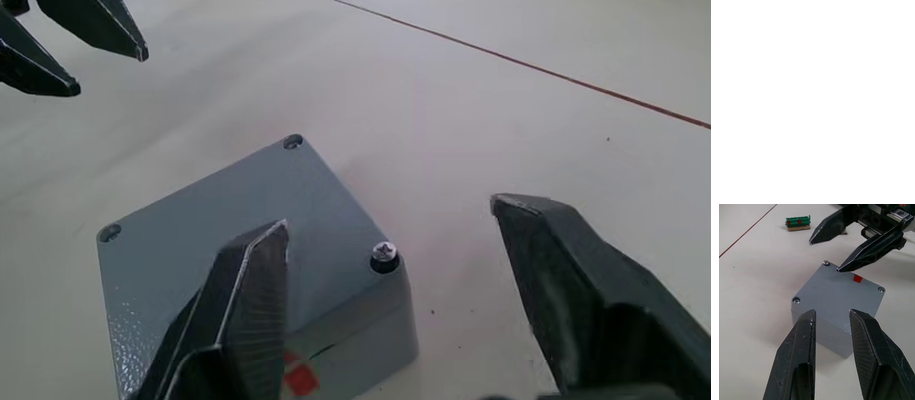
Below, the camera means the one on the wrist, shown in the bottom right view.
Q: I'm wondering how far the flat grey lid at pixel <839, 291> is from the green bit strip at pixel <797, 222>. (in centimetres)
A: 21.2
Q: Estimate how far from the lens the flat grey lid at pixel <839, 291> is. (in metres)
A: 0.160
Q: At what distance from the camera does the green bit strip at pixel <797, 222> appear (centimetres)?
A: 30.7
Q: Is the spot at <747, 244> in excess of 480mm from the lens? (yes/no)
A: No
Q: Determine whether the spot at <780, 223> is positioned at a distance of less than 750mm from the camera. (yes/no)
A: Yes
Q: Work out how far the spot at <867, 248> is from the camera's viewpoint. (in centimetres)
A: 15.2
